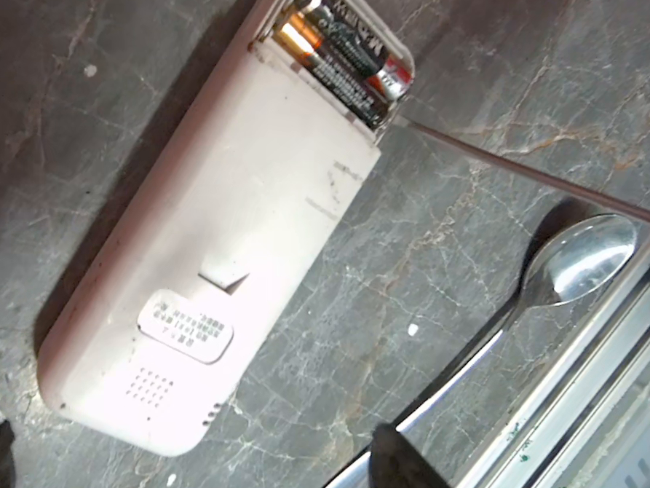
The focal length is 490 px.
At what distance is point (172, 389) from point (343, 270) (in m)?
0.07

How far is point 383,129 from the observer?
0.16 m

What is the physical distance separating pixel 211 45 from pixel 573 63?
0.15 meters

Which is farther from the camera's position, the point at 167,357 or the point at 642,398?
the point at 642,398

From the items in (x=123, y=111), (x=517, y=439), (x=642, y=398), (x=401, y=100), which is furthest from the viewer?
(x=642, y=398)

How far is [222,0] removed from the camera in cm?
12.4

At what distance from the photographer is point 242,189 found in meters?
0.13

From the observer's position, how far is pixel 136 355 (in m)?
0.13

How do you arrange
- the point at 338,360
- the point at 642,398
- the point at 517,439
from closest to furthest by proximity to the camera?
the point at 338,360 < the point at 517,439 < the point at 642,398

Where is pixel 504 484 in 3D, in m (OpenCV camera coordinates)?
(0.077, 0.101, 0.275)

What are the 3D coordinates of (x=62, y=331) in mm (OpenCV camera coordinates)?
(-69, 22, 120)

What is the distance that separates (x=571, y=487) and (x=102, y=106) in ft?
0.97

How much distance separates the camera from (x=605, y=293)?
27.2 cm

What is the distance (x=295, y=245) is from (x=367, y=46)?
5.6 centimetres

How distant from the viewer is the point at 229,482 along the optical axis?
0.18 metres

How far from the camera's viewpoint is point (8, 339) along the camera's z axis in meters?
0.12

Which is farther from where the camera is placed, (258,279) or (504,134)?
(504,134)

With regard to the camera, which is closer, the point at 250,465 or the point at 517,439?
the point at 250,465

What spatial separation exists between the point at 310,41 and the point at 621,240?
15.9cm

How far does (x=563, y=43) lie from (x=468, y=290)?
0.09m

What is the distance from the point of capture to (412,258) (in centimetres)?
19.5

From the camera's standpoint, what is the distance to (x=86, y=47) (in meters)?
0.11

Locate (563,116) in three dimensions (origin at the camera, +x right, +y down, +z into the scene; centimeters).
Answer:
(8.7, -4.8, 21.6)
